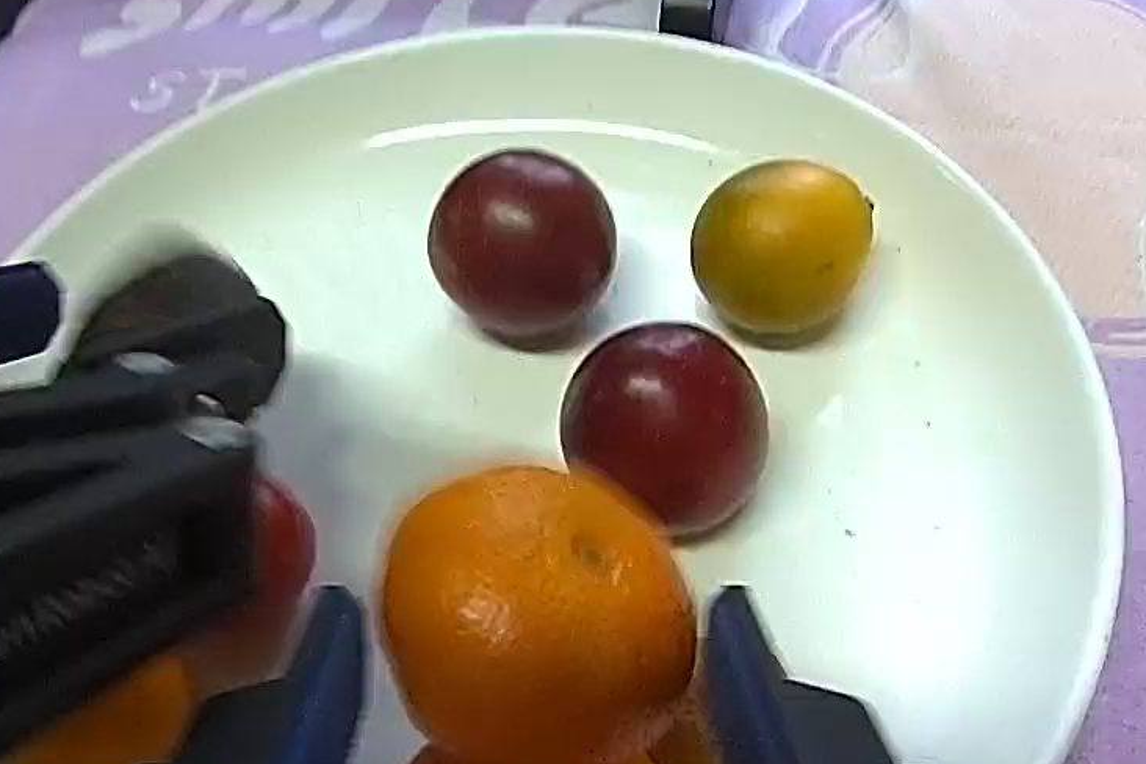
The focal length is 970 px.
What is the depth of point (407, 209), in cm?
25.5
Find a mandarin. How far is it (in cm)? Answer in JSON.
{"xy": [536, 612], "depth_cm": 10.2}
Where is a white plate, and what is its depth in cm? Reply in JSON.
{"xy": [927, 548], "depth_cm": 17.4}
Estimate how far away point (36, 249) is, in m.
0.228
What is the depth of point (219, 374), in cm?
13.8
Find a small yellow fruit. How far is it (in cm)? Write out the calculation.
Pixel: (780, 245)
Edge pixels: (700, 212), (857, 280)
Span in pixels = √((857 - 700)² + (280 - 212)²) = 171 px
Actual span ≈ 3.7 cm
Distance from the camera = focal length × actual span / span in pixels = 970 × 3.7 / 171 = 21.0 cm
